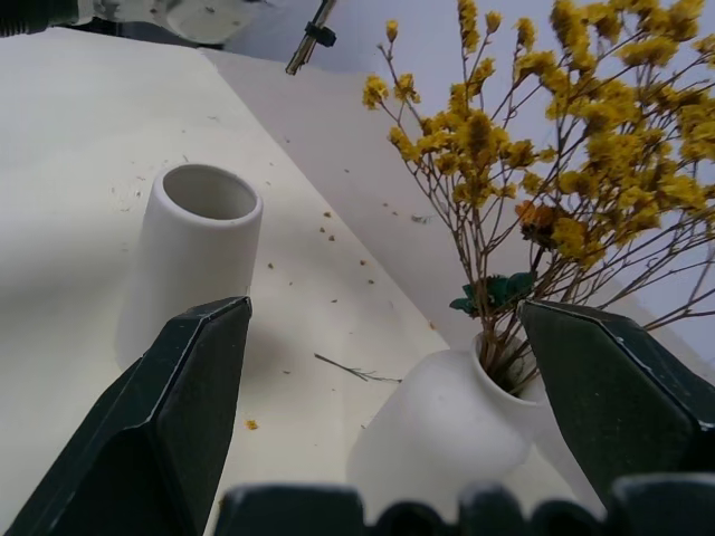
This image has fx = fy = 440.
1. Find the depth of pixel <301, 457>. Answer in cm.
Depth: 29.0 centimeters.
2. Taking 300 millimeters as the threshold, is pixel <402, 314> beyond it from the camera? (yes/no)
Yes
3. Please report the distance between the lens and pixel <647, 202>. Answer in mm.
162 millimeters or so.
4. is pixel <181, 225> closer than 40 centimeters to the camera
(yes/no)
Yes
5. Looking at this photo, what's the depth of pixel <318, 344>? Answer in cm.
Roughly 36.7 centimeters.
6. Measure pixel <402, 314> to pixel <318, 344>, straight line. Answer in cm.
Best guess: 10.6 centimeters.
